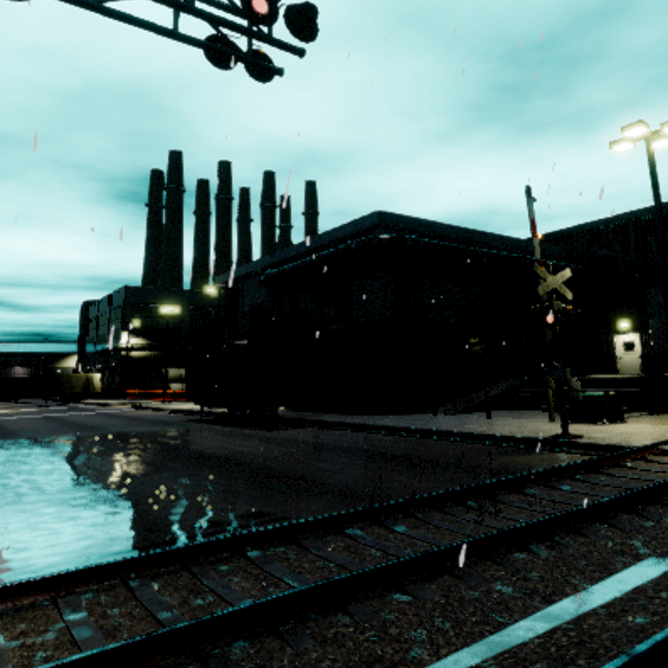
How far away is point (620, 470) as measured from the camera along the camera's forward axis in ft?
37.7

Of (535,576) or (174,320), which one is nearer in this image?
(535,576)

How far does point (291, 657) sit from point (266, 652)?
0.21 meters

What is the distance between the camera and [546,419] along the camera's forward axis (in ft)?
71.0

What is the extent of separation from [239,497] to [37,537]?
11.4ft

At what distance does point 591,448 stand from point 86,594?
12647mm

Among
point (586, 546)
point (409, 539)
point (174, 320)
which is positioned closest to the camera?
point (586, 546)

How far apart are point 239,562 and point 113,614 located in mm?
1606

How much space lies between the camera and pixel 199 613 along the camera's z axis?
18.3ft

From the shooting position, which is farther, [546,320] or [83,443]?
[83,443]

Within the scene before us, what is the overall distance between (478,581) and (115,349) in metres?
72.6

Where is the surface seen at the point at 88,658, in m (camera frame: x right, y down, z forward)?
(-1.71, 2.25, 4.23)

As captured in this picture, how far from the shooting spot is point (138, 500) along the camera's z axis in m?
11.3

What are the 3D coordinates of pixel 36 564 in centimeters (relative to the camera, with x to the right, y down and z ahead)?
(-383, 292, 767)

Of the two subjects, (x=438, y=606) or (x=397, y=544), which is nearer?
(x=438, y=606)

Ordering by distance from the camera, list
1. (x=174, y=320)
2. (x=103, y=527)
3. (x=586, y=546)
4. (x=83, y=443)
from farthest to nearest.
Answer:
(x=174, y=320)
(x=83, y=443)
(x=103, y=527)
(x=586, y=546)

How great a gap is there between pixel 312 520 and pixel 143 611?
2.55 metres

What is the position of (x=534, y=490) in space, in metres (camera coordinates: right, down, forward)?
(3.68, 2.78, 10.01)

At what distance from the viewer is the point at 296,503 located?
10361 millimetres

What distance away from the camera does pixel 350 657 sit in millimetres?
4645

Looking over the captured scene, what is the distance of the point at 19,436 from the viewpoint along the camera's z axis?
27.0 metres

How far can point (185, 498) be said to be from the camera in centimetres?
1127

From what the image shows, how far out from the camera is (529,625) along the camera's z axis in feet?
16.8
